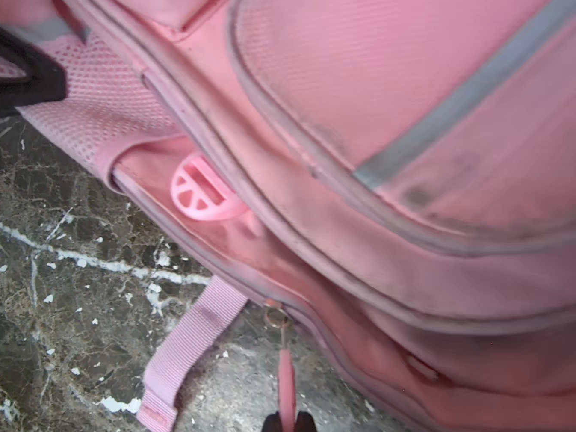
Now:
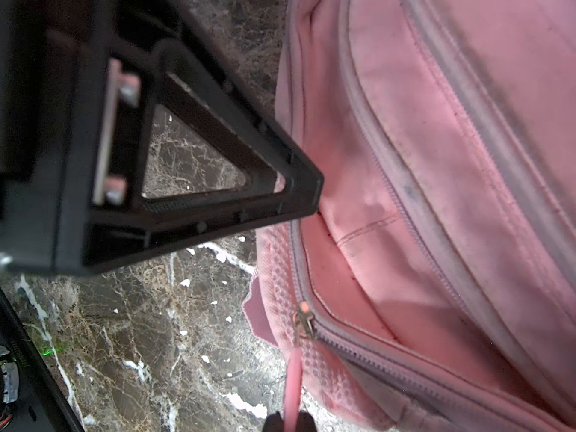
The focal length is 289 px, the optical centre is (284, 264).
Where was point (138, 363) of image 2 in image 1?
[4, 403]
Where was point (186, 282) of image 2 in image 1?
[49, 298]
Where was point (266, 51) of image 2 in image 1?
hidden
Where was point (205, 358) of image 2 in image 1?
[75, 370]
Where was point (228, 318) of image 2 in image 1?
[94, 321]
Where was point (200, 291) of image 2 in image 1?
[64, 302]
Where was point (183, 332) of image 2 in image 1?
[50, 351]
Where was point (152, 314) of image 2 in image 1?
[16, 343]
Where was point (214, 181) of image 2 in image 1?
[69, 193]
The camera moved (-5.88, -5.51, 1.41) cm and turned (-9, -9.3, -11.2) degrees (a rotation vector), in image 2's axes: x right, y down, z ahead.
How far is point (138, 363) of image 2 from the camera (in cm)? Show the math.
Match in image 1: (4, 403)
Lens distortion: small, but non-square pixels can throw off triangulation
Estimated depth: about 23.4 cm
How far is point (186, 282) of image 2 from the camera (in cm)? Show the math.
Match in image 1: (49, 298)
Lens distortion: small
Corrected for the turn = (49, 298) rotated by (9, 9.3, 11.2) degrees = (120, 214)
Shift in y = 214 - 282 = -68 px
Pixels from centre = 214 - 264 = -50 px
Depth = (focal length * move down - pixels from centre * move ahead) / shift = (289 * (-5.51) - (-50) * 1.41) / (-68) = (-1592.39 - (-70.5)) / (-68) = -1521.89 / (-68) = 22.4 cm
